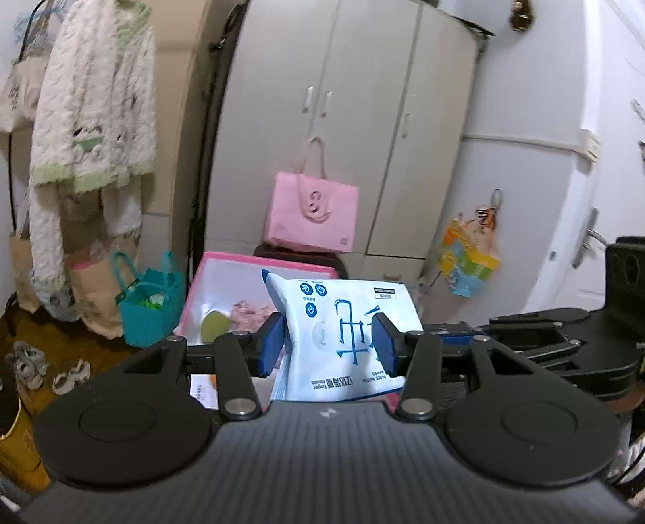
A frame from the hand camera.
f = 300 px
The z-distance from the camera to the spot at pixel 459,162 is 1.310 metres.
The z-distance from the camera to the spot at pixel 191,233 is 1.350 metres.
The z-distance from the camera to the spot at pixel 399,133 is 1.171 metres.
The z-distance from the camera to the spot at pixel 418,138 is 1.201 metres.
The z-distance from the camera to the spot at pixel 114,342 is 1.052 metres.
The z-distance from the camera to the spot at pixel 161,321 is 0.868 metres.
